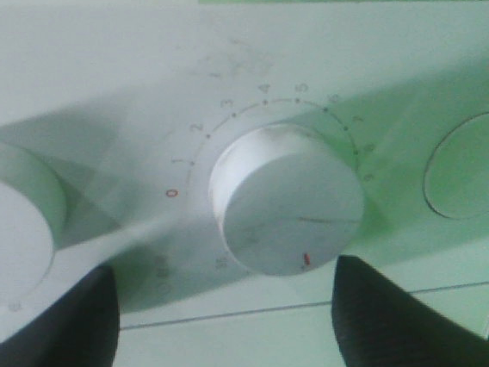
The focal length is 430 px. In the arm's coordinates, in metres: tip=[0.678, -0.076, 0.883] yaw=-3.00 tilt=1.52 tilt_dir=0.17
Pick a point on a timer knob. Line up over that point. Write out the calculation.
Timer knob: at (287, 202)
Spot straight below the gripper: (214, 294)
Offset right in the image: about 0.009 m
Offset up in the image: about 0.032 m
Image right, in the arm's axes = (cos(yaw), sin(yaw)) = (cos(-3.00), sin(-3.00)) = (-0.990, -0.141)
Image up, in the arm's axes = (-sin(yaw), cos(yaw)) = (0.141, -0.990)
Move = offset right * image right + offset up * image up = 0.009 * (-0.990, -0.141) + 0.032 * (0.141, -0.990) = (-0.004, -0.033) m
Goal = tip + move = (0.678, -0.076) + (-0.004, -0.033) = (0.674, -0.109) m
Length of the move = sqrt((-0.004)^2 + (-0.033)^2) = 0.033 m
Lined up already (within 0.02 m)? 0.033 >= 0.02, so no
